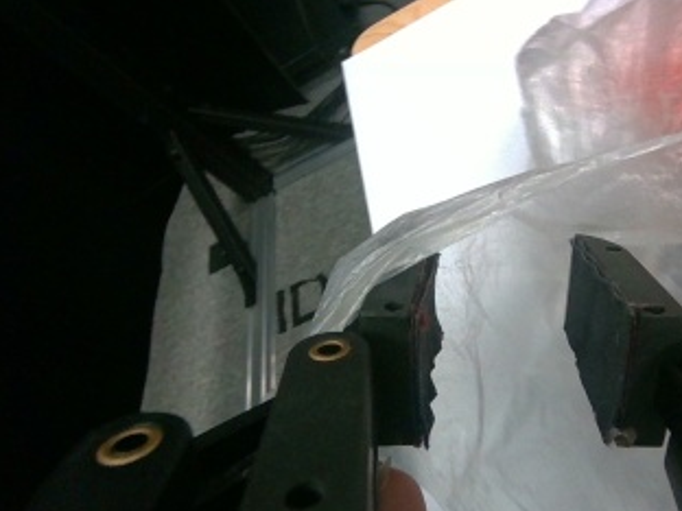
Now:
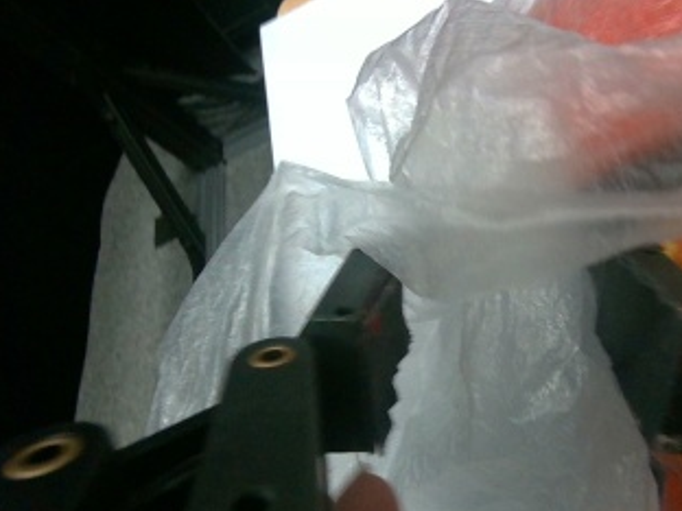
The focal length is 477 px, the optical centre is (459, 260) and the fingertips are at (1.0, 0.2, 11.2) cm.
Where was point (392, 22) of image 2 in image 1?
[468, 51]
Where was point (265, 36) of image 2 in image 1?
[349, 67]
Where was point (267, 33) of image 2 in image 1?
[351, 65]
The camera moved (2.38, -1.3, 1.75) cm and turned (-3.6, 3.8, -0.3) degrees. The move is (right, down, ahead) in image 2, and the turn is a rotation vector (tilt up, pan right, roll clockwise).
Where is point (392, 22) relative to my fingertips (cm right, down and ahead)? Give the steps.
In image 1: (468, 51)
Lens distortion: small
With the camera's turn undone = (468, 51) rotated by (3.6, -3.8, 0.3) degrees = (437, 14)
Shift in x = 437 - 392 = 45 px
Pixels from centre = 437 - 459 = -22 px
Depth = (focal length * move right - pixels from centre * move ahead) / shift = (477 * 2.38 - (-22) * 1.75) / 45 = (1135.26 - (-38.5)) / 45 = 1173.76 / 45 = 26.1 cm
Right of the camera = (x - centre x) * depth / focal length = (392 - 459) * 26.1 / 477 = -3.7 cm
Down from the camera = (y - centre y) * depth / focal length = (22 - 260) * 26.1 / 477 = -13.0 cm
From the fingertips = (right, down, depth) - fingertips = (-3.7, -13.0, 26.1) - (1.0, 0.2, 11.2) = (-4.7, -13.2, 14.9) cm
Would closing now pinch that exact spot? no
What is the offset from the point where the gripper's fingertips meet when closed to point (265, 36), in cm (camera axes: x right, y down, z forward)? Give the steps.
In image 1: (349, 67)
Lens distortion: small
With the camera's turn undone = (349, 67) rotated by (3.6, -3.8, 0.3) degrees = (313, 27)
Shift in x = 313 - 265 = 48 px
Pixels from centre = 313 - 459 = -146 px
Depth = (focal length * move right - pixels from centre * move ahead) / shift = (477 * 2.38 - (-146) * 1.75) / 48 = (1135.26 - (-255.5)) / 48 = 1390.76 / 48 = 29.0 cm
Right of the camera: about -11.9 cm
Down from the camera: about -13.8 cm
From the fingertips = (right, down, depth) - fingertips = (-11.9, -13.8, 29.0) - (1.0, 0.2, 11.2) = (-12.9, -14.0, 17.8) cm
Would closing now pinch that exact spot? no
